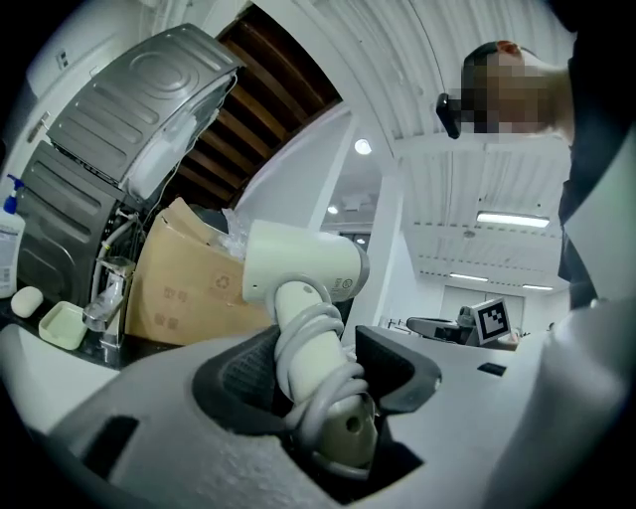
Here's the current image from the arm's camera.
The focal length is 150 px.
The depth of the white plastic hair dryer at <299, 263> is 12.0 cm.
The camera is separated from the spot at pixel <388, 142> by 125.6 cm.
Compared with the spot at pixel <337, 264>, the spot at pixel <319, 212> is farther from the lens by 76.1 cm.
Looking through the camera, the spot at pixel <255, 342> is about 8.0 cm away.
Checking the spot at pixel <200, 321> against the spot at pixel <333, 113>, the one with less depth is the spot at pixel <200, 321>.
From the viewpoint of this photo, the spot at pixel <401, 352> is 6.6 cm away.
